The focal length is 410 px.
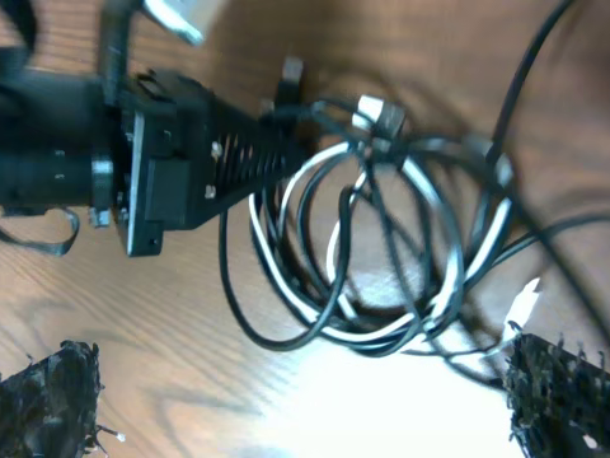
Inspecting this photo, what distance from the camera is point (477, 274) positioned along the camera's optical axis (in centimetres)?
20.2

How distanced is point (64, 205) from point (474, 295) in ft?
0.626

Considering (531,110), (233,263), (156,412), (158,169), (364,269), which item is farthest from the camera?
(156,412)

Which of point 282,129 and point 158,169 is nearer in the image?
point 158,169

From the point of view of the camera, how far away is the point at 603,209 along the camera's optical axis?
0.179 m

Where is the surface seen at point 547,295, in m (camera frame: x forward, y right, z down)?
(0.190, 0.111, 0.031)

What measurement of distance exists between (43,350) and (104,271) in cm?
13.5

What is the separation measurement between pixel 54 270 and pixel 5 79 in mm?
298

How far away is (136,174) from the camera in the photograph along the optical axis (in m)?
0.148

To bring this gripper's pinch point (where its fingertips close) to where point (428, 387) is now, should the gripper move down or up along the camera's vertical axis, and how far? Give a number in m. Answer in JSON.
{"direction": "down", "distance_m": 0.049}

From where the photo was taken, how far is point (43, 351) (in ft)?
1.336

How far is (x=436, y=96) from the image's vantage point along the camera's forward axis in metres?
0.211

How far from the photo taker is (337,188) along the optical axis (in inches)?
9.47

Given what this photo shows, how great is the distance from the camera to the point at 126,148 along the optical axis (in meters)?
0.161

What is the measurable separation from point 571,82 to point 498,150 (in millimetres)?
40

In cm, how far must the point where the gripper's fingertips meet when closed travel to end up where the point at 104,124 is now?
12.4

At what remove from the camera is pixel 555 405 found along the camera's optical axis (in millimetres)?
73

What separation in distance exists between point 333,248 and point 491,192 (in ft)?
0.293

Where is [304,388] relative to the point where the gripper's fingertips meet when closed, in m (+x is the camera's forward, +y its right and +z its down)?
(0.162, 0.002, 0.065)

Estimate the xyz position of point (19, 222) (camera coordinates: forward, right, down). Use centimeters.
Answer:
(42.2, -30.0, -0.7)

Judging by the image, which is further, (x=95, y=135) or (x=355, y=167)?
(x=355, y=167)

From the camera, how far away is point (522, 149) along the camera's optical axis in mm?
193

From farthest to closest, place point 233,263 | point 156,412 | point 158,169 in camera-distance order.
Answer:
1. point 156,412
2. point 233,263
3. point 158,169

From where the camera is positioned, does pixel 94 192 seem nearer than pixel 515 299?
Yes

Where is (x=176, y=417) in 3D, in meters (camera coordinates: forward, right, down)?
(0.316, -0.100, 0.146)

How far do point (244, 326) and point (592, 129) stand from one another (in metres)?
0.220

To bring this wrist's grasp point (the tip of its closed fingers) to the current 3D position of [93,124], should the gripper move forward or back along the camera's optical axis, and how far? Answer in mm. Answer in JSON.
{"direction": "forward", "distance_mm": 61}
